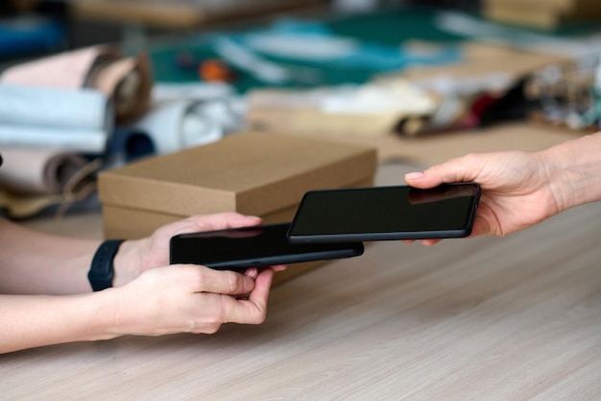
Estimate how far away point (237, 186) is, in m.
1.23
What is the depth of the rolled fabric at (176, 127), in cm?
152.3
